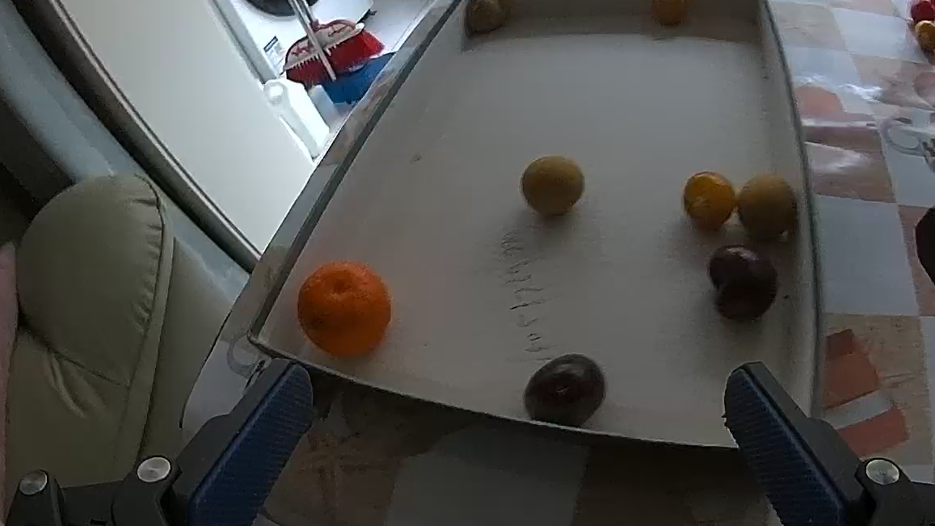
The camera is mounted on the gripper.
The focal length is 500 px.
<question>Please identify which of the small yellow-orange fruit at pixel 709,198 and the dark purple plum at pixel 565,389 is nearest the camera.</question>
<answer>dark purple plum</answer>
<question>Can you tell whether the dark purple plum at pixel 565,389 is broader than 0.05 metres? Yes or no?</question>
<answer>no</answer>
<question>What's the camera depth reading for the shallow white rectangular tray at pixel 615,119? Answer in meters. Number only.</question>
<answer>0.258</answer>
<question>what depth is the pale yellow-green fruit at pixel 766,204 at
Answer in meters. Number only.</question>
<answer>0.180</answer>
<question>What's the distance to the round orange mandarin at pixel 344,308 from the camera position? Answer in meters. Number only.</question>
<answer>0.178</answer>
